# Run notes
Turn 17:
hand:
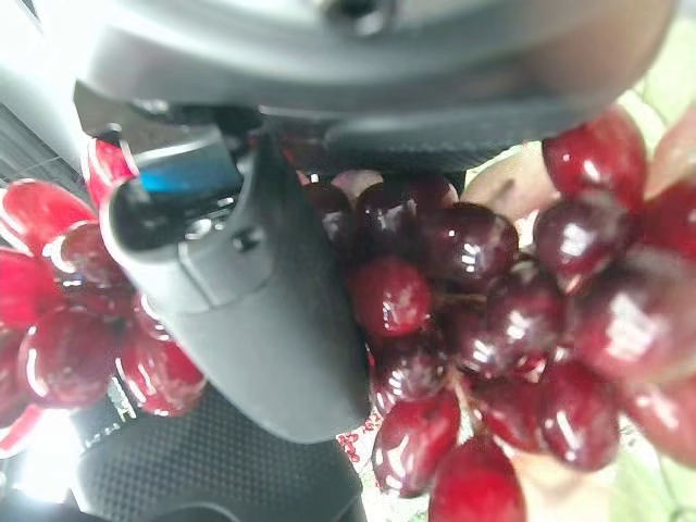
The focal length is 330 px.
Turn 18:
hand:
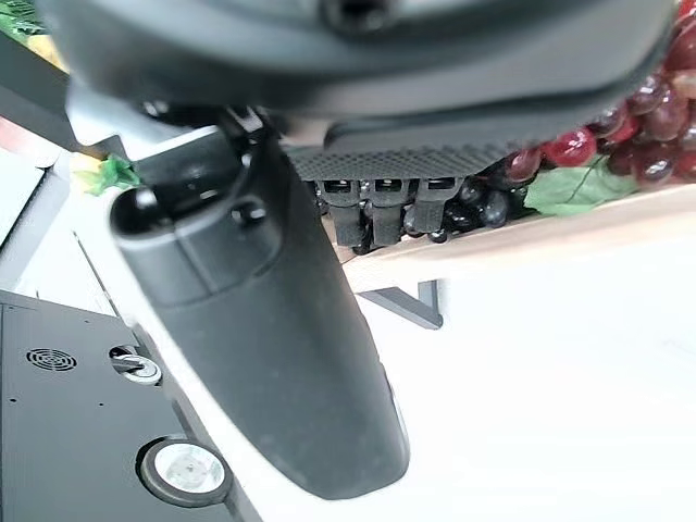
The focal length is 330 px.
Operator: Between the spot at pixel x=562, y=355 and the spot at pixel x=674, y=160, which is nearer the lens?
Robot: spot at pixel x=674, y=160
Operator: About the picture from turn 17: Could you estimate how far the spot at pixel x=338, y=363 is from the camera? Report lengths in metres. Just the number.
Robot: 0.077
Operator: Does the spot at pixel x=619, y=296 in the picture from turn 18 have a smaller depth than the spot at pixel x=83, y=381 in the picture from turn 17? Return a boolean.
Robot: false
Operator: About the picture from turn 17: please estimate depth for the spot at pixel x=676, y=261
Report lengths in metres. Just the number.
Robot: 0.066
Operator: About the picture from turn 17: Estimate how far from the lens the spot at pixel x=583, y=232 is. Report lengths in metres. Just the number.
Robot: 0.072
